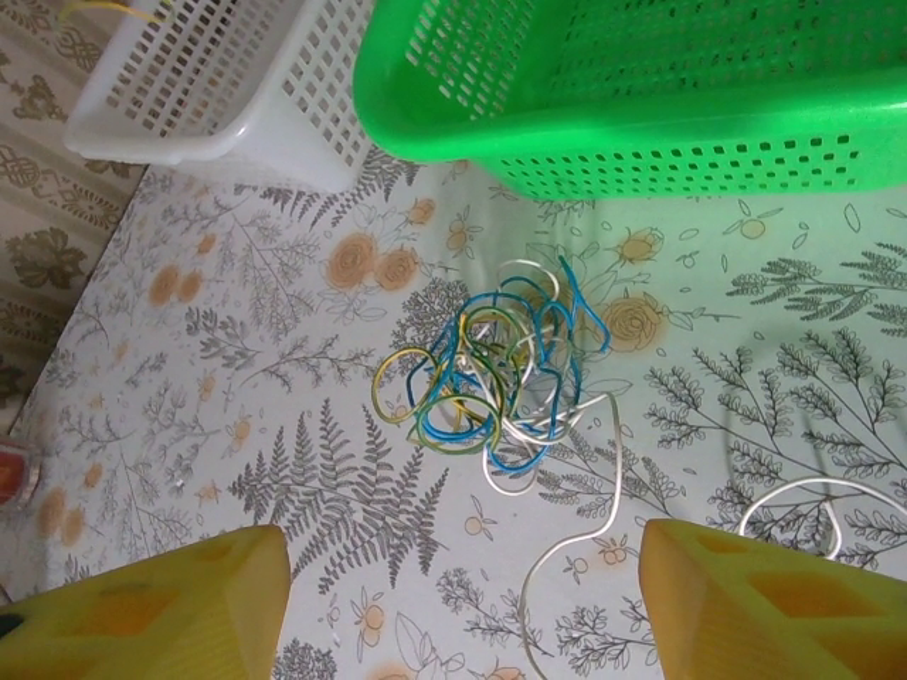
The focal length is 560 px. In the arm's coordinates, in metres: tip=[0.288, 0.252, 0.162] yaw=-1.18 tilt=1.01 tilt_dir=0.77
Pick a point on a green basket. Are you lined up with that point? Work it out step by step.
Green basket: pixel (483, 71)
Spot straight below the gripper: (660, 582)
Gap right in the image ≈ -0.037 m
Gap up in the image ≈ 0.256 m
Image right, in the arm's axes = (cos(yaw), sin(yaw)) = (cos(-1.18), sin(-1.18)) = (0.381, -0.925)
Image up, in the arm's axes = (-sin(yaw), cos(yaw)) = (0.925, 0.381)
Move = gap right · image right + gap up · image up = -0.037 · (0.381, -0.925) + 0.256 · (0.925, 0.381) = (0.223, 0.132) m
Goal = tip + move = (0.288, 0.252) + (0.223, 0.132) = (0.511, 0.384) m
Distance to move = √(0.223² + 0.132²) = 0.259 m
Lined up (within 0.02 m)? 0.259 ≥ 0.02, so no
